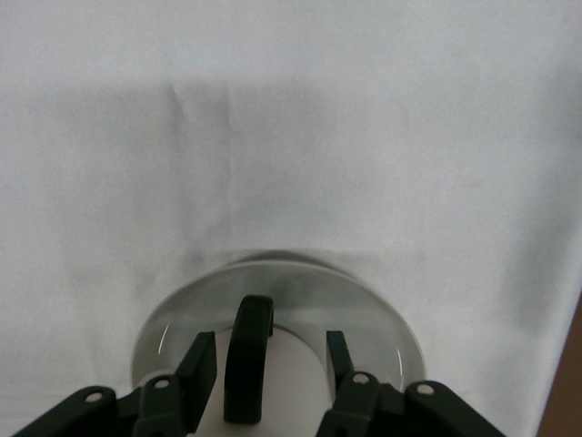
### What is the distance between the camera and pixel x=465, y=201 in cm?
~18.9 cm

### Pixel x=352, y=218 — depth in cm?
~19.6 cm

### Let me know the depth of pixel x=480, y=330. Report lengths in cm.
~21.5 cm

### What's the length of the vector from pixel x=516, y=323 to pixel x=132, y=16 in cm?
~27.1 cm

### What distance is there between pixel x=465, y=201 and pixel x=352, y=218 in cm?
~6.1 cm

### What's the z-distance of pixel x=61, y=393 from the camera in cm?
~24.9 cm

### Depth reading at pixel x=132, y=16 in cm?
~16.8 cm

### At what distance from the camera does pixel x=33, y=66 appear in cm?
~17.7 cm

